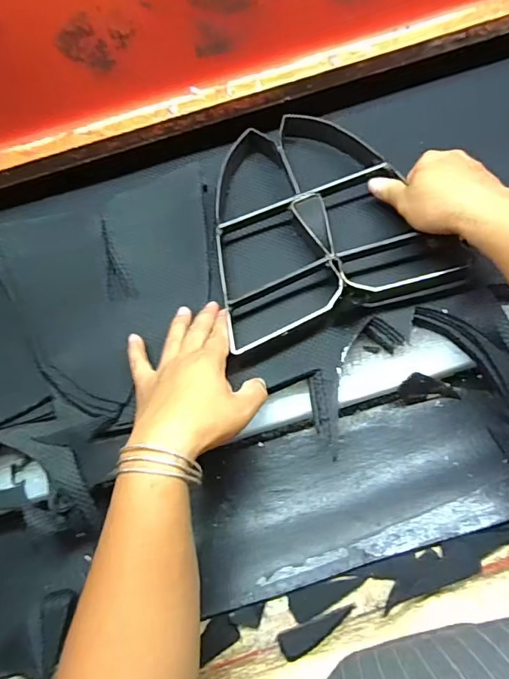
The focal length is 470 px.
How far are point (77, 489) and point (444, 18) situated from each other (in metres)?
0.600

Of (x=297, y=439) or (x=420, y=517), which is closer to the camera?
(x=420, y=517)

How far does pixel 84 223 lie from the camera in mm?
510

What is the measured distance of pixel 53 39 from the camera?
1.327 ft

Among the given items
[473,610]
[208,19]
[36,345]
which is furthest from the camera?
[36,345]

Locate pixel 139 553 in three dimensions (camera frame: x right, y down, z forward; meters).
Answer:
(-0.077, 0.143, 0.311)

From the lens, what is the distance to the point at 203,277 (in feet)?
1.578

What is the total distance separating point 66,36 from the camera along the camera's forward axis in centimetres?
40.1

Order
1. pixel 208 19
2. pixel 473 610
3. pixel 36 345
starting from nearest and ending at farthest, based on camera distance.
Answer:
1. pixel 473 610
2. pixel 208 19
3. pixel 36 345

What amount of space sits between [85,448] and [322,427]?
0.219 meters

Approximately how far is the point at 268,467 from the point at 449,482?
173 millimetres

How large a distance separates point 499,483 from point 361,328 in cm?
19.0

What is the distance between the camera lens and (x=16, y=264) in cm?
50.2

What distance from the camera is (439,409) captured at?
476 millimetres

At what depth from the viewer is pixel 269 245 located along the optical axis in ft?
1.622

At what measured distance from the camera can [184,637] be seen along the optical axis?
315mm

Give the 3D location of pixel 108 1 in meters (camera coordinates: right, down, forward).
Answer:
(-0.122, -0.281, 0.389)

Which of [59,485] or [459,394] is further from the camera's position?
[459,394]

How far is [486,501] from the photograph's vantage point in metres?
0.423

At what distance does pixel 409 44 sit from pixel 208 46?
214mm

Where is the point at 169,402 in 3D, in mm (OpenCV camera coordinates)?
(-67, 49, 364)

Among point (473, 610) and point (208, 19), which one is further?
point (208, 19)

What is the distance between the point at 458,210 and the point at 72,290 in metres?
0.377
